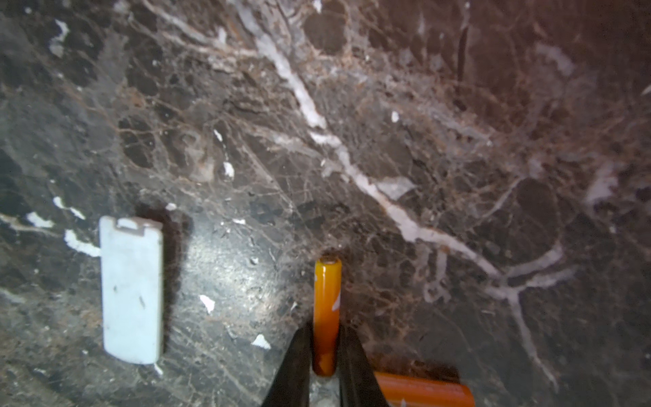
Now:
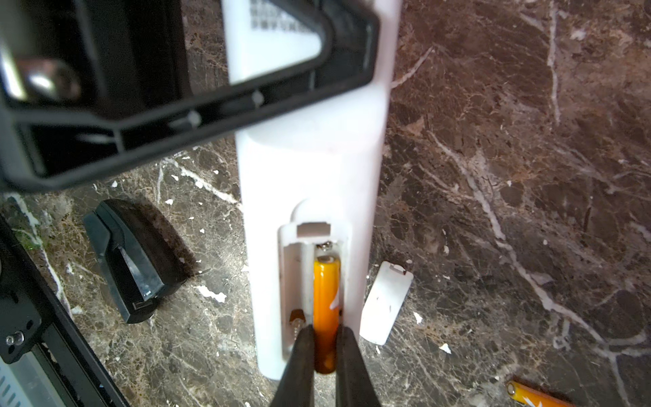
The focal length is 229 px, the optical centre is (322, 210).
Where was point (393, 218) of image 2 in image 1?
[124, 127]
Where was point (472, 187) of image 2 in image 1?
[251, 28]
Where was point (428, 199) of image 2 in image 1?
[177, 74]
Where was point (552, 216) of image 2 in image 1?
[401, 62]
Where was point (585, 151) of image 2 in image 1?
out of view
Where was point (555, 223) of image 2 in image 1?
[409, 73]
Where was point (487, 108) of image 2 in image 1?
out of view
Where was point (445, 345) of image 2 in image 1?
[259, 337]
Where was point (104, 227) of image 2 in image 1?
out of view
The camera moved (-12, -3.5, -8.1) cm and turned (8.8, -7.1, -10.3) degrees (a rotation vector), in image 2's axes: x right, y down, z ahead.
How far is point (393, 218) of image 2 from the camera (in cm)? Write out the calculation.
Match in image 1: (124, 127)
Lens distortion: small
Corrected for the turn = (124, 127) rotated by (-8.8, 7.1, 10.3) degrees = (189, 143)
Parallax in x = 189 - 393 = -204 px
Pixels from centre = 189 - 322 = -133 px
Depth = (focal length * move right - pixels from centre * move ahead) / parallax = (229 * (-12) - (-133) * (-8.1)) / (-204) = (-2748 - 1077.3) / (-204) = -3825.3 / (-204) = 18.8 cm
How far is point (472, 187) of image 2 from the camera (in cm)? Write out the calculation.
Match in image 1: (251, 28)
Lens distortion: small, but non-square pixels can throw off triangulation
Depth: about 17.6 cm
